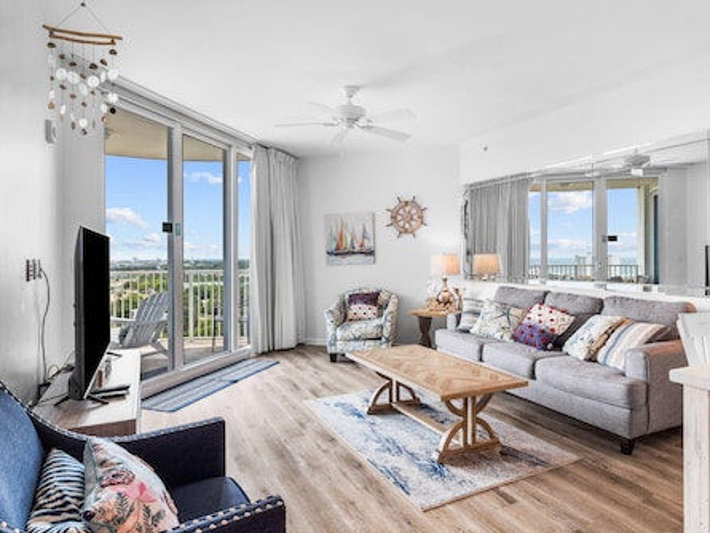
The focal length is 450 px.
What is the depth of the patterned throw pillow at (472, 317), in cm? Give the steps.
Opposite edges: (475, 298), (465, 332)
True size ~ 38.0 cm
Size in the image = sqrt((475 - 465)**2 + (332 - 298)**2) = 35 px
Distance from the camera = focal length * true size / size in the image = 450 * 38.0 / 35 = 488.6 cm
